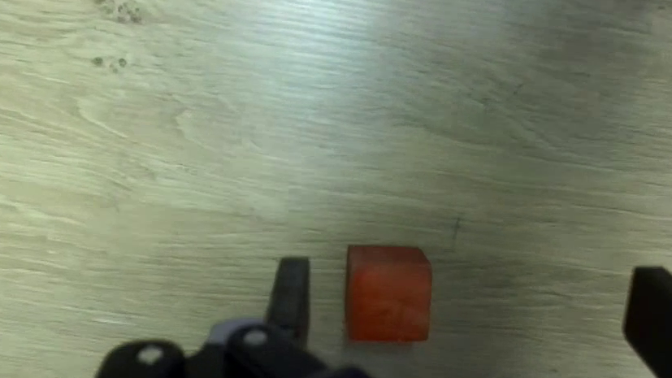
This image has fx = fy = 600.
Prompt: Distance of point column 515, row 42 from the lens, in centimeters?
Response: 31.3 centimetres

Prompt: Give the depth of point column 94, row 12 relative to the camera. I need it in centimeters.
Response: 30.7 centimetres

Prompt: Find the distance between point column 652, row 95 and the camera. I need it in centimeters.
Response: 31.8 centimetres

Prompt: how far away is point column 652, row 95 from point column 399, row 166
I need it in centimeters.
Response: 13.9 centimetres

